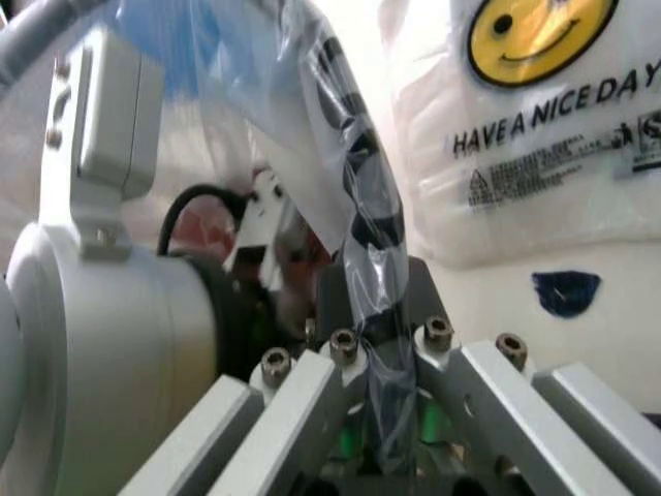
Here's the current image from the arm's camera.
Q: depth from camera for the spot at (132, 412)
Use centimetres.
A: about 11cm
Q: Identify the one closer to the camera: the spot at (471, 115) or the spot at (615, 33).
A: the spot at (615, 33)
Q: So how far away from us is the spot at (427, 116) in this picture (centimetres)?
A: about 41cm
